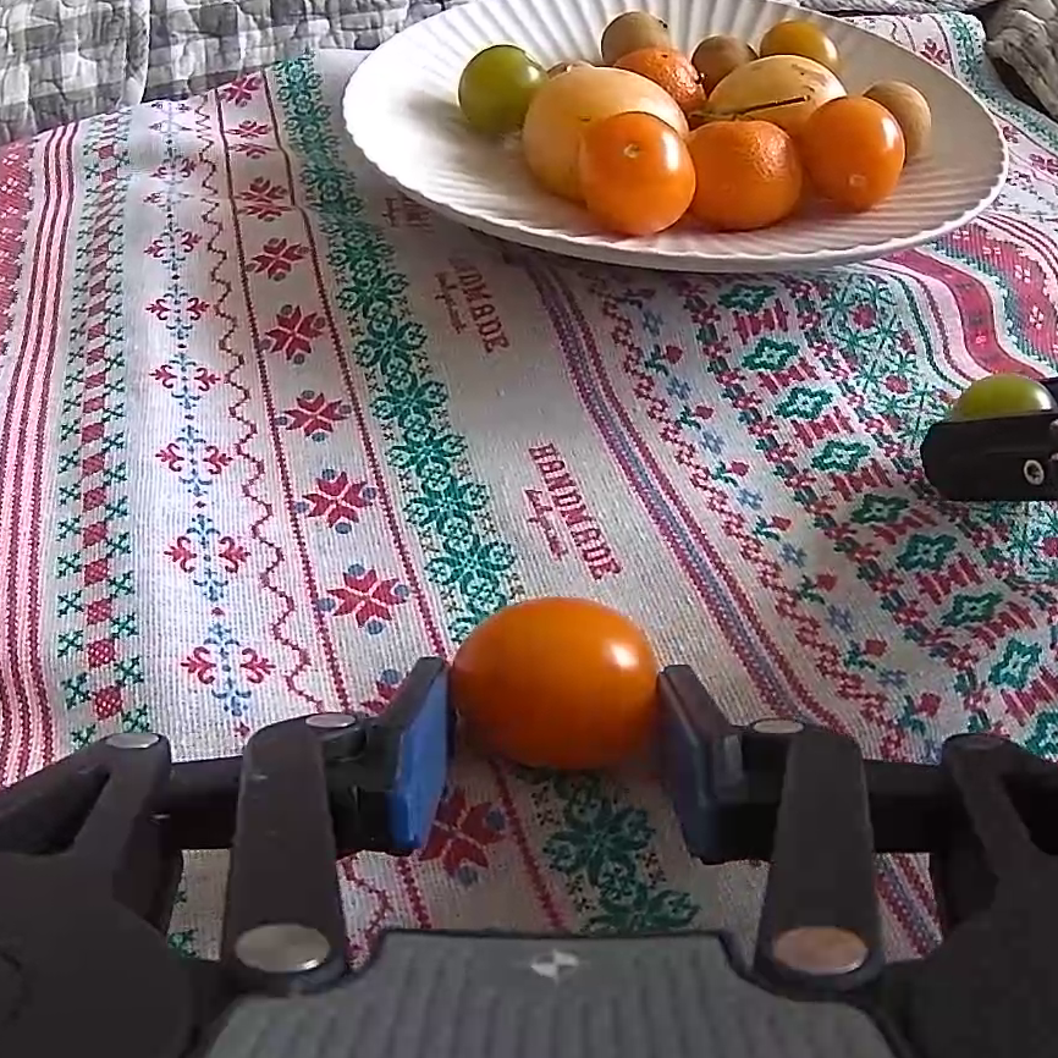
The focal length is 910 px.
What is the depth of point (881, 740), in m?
0.156
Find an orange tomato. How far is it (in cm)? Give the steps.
Pixel: (557, 682)
Endpoints: (555, 596), (555, 770)
Span in pixels = 770 − 596 = 174 px
Real span ≈ 2.9 cm
Depth = focal length × real span / span in pixels = 910 × 2.9 / 174 = 15.2 cm
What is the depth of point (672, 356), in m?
0.229
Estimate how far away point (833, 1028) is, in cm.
5.2
